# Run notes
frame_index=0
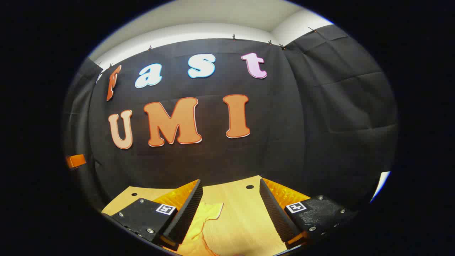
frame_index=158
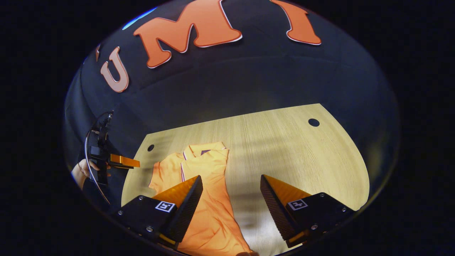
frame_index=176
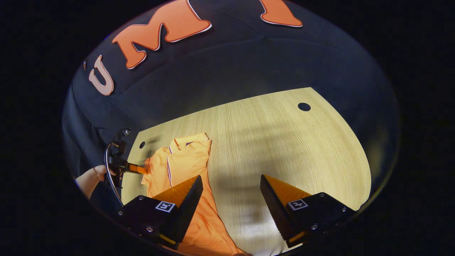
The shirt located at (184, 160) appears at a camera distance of 363 mm.
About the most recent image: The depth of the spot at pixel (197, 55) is 287 mm.
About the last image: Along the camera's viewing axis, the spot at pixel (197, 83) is 394 mm out.
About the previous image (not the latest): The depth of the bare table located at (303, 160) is 295 mm.
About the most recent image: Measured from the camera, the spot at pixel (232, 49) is 277 mm away.
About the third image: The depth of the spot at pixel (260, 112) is 417 mm.
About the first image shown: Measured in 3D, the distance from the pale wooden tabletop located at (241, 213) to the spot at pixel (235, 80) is 909 mm.
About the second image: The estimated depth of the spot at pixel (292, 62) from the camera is 292 mm.
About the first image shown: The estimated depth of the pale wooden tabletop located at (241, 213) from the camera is 381 mm.
